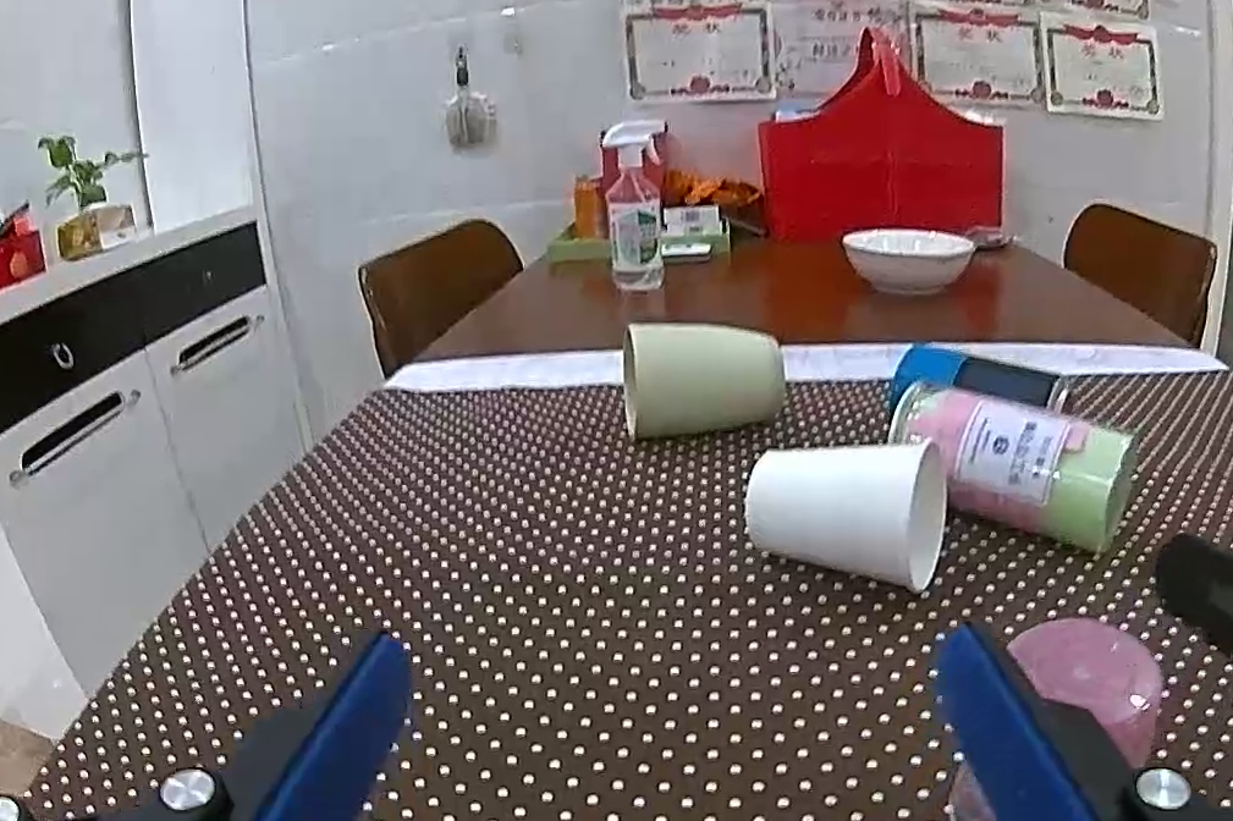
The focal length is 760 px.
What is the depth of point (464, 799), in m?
0.253
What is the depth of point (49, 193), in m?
1.016
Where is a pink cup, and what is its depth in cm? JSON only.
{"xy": [1088, 664], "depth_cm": 20.0}
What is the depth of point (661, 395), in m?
0.503
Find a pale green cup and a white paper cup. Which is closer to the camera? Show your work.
Pale green cup: pixel (687, 378), depth ≈ 50.4 cm
White paper cup: pixel (857, 510), depth ≈ 33.8 cm
Comparison: 33.8 < 50.4
Answer: white paper cup
